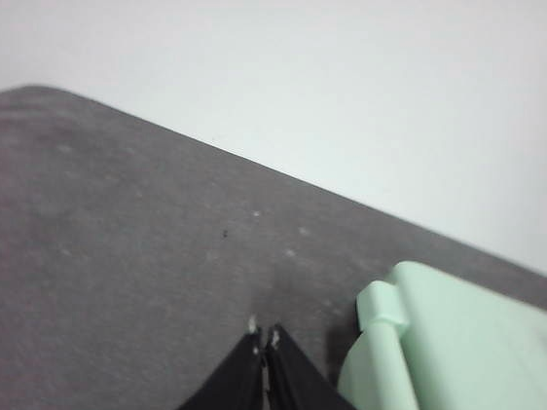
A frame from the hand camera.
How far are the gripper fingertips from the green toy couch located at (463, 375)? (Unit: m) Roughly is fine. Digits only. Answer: 0.17
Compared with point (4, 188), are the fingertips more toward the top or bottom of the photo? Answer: bottom
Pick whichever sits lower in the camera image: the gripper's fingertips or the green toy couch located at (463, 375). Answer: the green toy couch located at (463, 375)
